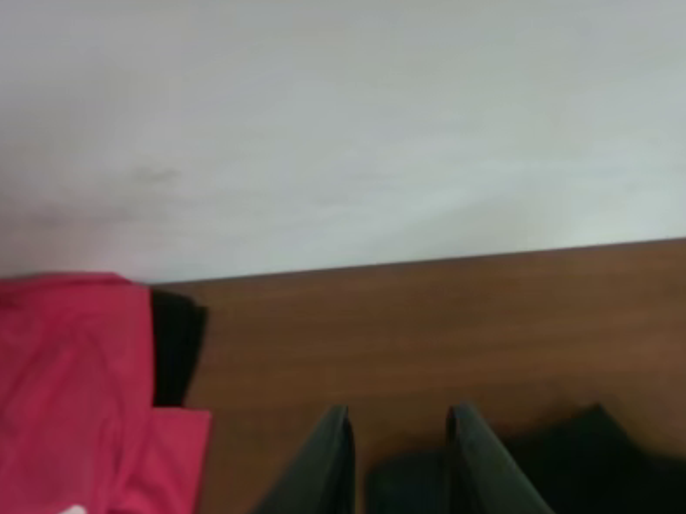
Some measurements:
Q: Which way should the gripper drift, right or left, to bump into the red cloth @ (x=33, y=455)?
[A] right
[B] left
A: [B]
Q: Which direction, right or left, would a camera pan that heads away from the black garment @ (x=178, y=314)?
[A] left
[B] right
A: [B]
